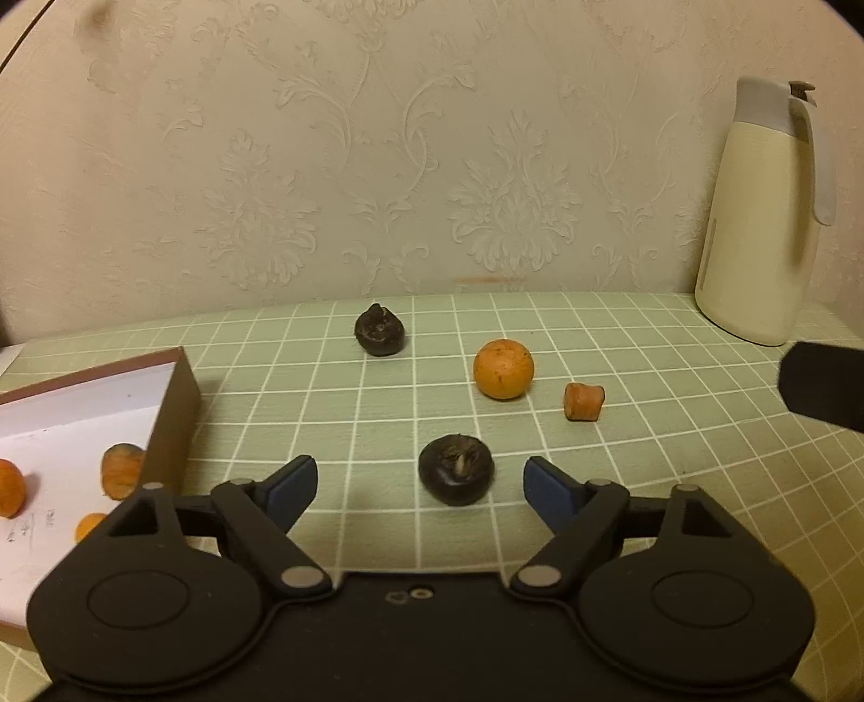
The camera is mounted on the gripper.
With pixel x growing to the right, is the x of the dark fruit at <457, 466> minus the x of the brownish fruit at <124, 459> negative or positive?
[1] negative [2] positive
[2]

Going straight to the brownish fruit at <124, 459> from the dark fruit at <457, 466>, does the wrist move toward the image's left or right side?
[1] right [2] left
[2]

